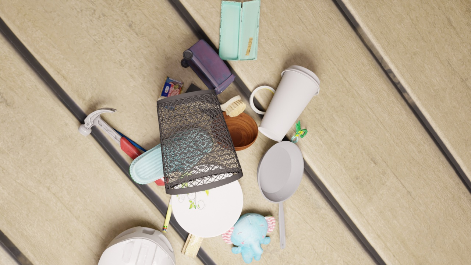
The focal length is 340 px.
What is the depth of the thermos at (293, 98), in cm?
104.9
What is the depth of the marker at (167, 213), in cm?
109.6
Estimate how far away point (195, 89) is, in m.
1.084
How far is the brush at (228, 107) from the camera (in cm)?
103.4
